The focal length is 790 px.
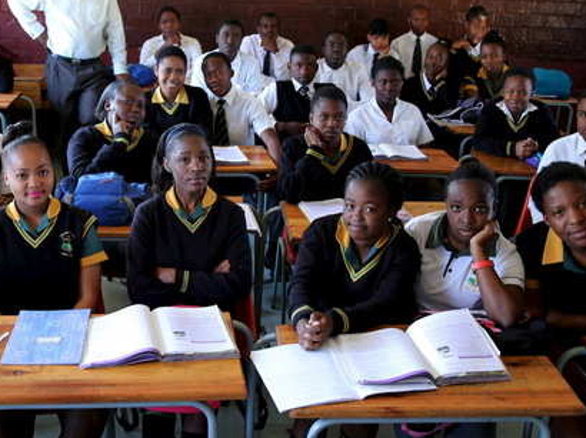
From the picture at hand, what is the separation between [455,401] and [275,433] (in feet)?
3.92

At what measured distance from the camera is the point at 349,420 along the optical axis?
1.87 metres

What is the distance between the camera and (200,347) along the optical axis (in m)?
2.04

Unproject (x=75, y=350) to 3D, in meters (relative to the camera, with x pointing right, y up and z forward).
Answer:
(-0.56, -0.34, 1.99)

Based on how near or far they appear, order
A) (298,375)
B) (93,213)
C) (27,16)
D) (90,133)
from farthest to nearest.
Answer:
(27,16) > (90,133) > (93,213) > (298,375)

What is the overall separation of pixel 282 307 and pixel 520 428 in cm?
130

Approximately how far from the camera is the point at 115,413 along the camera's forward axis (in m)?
2.65

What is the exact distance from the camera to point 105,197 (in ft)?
9.89

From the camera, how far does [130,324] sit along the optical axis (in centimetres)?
209

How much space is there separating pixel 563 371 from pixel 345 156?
4.92 feet

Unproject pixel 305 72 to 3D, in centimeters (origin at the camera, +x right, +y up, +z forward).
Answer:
(8, 98, 527)

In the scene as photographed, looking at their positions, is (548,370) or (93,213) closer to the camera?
(548,370)

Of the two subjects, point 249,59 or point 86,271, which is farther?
point 249,59

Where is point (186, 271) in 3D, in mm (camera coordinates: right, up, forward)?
(-348, -173, 2562)

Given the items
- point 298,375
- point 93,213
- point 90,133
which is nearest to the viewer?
point 298,375

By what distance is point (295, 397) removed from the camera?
74.4 inches

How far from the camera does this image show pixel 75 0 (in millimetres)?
5891

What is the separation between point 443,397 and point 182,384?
633 mm

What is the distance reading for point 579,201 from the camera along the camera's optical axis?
7.85 feet

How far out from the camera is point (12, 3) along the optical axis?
19.8 ft

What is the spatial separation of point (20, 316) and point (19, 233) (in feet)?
1.30

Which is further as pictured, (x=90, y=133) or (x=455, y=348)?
(x=90, y=133)

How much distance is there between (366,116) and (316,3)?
2.84 metres
